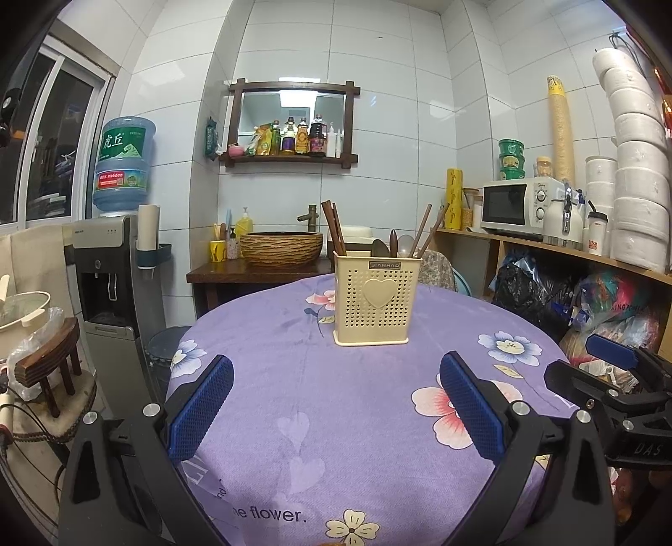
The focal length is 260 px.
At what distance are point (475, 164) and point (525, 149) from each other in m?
0.354

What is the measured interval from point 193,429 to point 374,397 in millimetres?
262

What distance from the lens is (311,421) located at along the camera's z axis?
0.821 feet

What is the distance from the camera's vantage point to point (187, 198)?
0.898 m

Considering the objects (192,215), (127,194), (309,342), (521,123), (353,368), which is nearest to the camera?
(353,368)

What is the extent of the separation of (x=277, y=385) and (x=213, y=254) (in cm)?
104.3

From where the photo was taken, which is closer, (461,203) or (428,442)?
(428,442)

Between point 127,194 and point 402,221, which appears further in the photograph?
point 402,221

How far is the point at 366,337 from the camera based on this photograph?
427 mm

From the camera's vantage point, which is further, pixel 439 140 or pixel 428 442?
pixel 439 140

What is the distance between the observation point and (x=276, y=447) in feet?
0.683

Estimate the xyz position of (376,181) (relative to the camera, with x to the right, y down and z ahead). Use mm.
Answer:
(228, -577, 1397)

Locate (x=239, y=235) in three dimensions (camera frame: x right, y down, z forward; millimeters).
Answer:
(-514, -242, 1274)

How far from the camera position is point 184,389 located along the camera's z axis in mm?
77

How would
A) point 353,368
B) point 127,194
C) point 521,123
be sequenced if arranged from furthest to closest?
point 521,123, point 127,194, point 353,368

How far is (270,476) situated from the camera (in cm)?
17.2

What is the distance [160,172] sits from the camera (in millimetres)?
841

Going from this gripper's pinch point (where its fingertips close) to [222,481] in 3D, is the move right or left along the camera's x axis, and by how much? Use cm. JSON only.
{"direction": "left", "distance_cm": 9.9}

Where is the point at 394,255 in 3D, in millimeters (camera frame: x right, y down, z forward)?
(102, -47, 450)

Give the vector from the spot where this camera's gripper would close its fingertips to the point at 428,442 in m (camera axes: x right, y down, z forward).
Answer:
(0.094, 0.130, 0.085)

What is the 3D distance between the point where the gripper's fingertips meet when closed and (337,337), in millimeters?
305

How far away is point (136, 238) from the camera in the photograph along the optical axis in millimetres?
705

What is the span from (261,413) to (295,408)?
4.0 centimetres

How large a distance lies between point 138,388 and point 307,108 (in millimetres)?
1643

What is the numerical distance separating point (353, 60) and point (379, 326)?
1.652 metres

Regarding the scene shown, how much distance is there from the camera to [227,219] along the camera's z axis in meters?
1.267

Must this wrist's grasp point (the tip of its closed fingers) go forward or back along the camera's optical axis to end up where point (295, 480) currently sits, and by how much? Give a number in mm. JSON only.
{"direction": "forward", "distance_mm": 41}
